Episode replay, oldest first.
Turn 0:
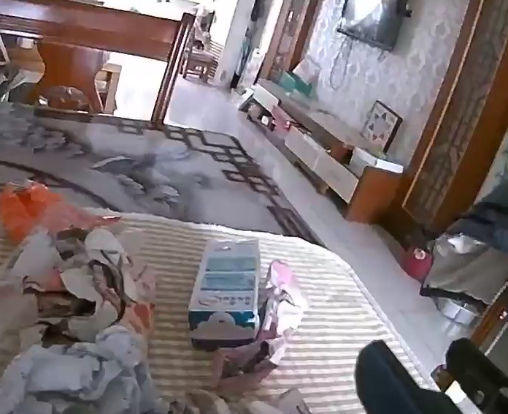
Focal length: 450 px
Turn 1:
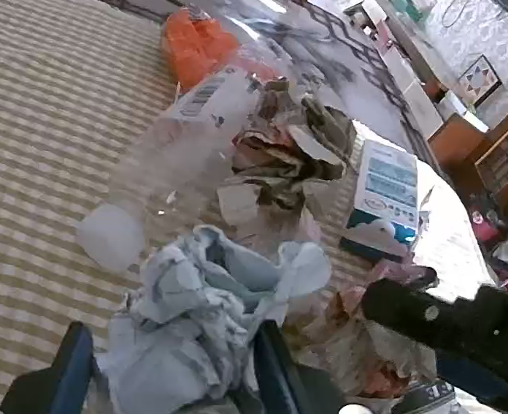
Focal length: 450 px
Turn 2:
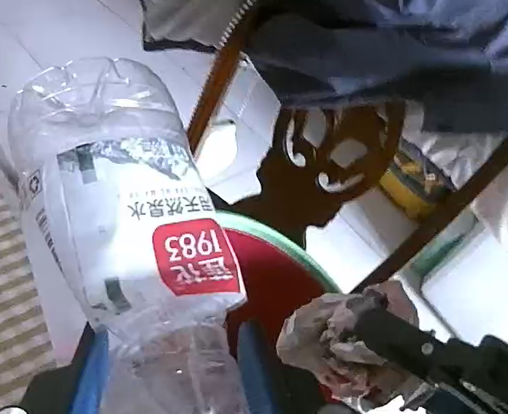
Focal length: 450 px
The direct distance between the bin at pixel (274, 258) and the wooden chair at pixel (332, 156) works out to 8.5 inches.
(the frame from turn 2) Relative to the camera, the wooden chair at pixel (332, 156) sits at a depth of 23.9 inches.
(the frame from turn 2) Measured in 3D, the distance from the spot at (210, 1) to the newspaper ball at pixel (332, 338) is 20.9 inches.
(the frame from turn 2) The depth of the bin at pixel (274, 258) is 17.7 inches.
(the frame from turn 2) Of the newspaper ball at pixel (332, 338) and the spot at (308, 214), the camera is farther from the spot at (308, 214).
